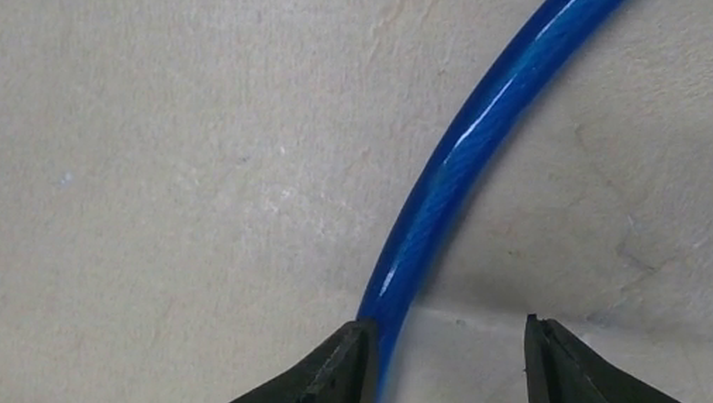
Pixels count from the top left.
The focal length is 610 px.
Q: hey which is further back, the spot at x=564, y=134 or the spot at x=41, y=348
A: the spot at x=41, y=348
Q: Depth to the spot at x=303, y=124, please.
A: 6.2 inches
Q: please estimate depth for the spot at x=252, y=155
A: 6.5 inches
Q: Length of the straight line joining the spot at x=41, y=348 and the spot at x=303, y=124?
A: 4.7 inches
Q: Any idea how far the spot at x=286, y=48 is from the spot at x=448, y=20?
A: 1.6 inches
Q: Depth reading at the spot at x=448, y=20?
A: 5.5 inches
